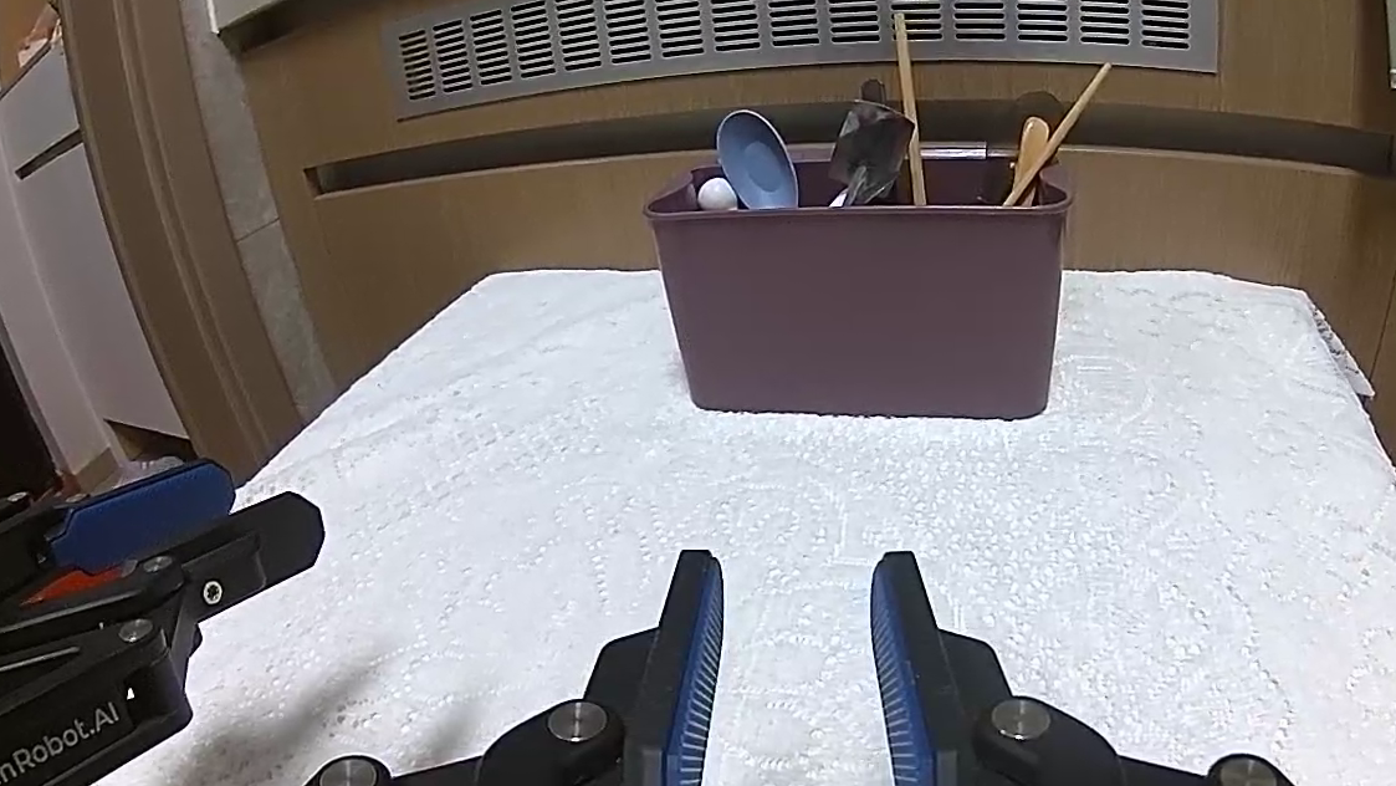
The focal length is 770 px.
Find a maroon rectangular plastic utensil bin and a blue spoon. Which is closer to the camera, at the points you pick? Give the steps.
Maroon rectangular plastic utensil bin: pixel (816, 311), depth ≈ 34.0 cm
Blue spoon: pixel (753, 159), depth ≈ 38.1 cm
Compare the depths: 34.0 < 38.1
Closer: maroon rectangular plastic utensil bin
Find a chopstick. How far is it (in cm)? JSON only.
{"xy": [1017, 187], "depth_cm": 33.9}
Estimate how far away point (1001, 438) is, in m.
0.337
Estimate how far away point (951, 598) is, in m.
0.261
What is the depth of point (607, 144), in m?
0.517
